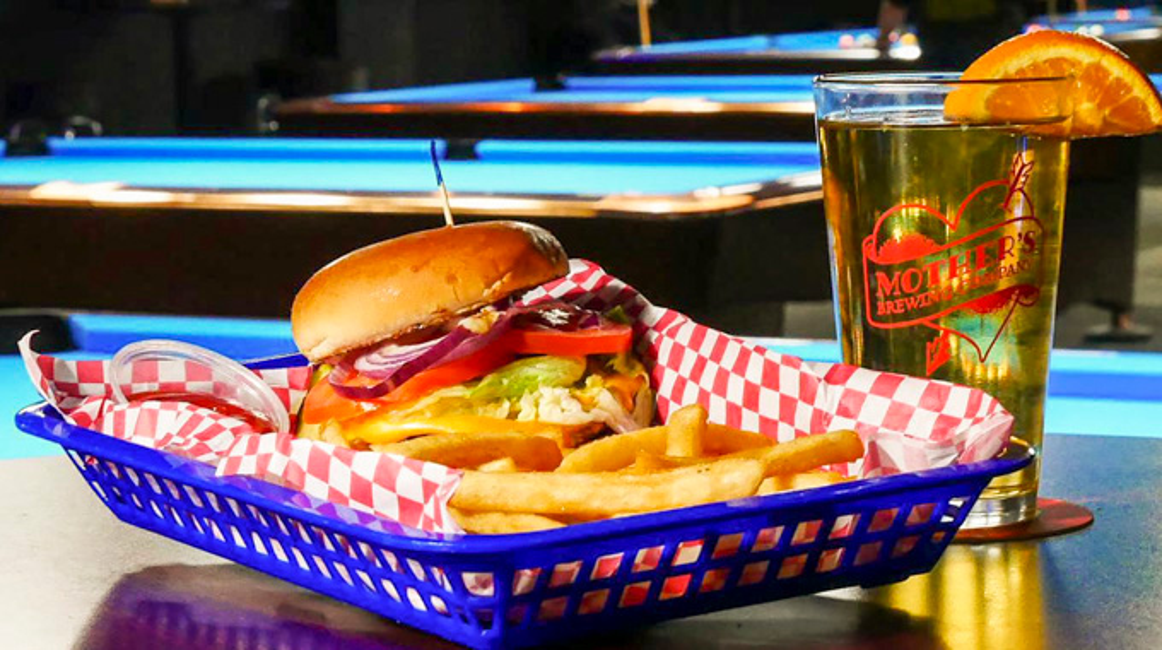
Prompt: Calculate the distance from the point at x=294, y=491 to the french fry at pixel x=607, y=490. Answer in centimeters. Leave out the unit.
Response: 8.7

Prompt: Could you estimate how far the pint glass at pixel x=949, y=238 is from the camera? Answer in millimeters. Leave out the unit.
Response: 841

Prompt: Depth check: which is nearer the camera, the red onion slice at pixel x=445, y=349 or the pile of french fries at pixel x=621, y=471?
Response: pile of french fries

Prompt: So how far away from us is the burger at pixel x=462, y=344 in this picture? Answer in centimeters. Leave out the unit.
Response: 95.1

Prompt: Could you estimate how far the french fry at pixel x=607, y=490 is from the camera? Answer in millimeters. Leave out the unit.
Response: 744

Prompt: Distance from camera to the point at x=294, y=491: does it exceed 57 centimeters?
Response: yes

